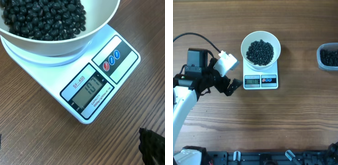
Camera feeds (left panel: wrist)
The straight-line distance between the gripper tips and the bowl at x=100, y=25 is 0.124 metres.
